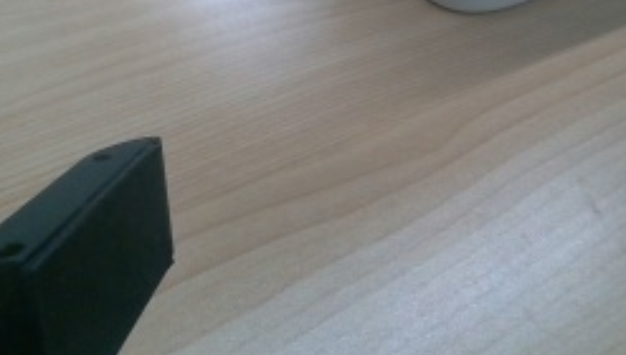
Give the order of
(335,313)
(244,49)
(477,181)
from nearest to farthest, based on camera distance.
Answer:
(335,313)
(477,181)
(244,49)

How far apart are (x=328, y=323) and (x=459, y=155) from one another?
3.05 inches

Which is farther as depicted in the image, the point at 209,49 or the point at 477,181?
the point at 209,49

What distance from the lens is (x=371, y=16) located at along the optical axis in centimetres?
25.0

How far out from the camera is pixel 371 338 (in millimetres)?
161

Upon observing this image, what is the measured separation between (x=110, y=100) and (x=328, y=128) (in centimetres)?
9.0

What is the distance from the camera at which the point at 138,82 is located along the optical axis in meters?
0.232

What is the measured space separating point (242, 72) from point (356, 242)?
0.309 feet

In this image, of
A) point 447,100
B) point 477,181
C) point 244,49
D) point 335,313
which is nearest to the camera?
point 335,313

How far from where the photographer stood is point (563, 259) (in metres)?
0.170

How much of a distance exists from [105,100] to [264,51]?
6.8 centimetres

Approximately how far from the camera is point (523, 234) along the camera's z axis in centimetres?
17.6

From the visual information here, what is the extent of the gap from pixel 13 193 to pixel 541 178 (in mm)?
185

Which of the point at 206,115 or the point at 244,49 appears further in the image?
the point at 244,49

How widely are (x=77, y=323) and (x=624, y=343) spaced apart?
14.5 cm

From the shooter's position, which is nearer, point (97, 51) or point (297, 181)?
point (297, 181)

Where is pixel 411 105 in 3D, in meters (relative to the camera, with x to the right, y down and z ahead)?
(0.039, -0.029, 0.214)

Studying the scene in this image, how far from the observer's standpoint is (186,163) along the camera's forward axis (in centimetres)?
20.4

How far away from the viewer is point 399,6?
0.254 m

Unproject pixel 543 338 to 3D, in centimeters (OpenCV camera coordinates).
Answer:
(6.6, 4.6, 15.6)

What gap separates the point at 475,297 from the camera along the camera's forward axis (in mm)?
165

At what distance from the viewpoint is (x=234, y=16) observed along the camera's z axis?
256mm

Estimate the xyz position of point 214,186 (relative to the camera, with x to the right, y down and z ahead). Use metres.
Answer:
(-0.034, 0.003, 0.197)
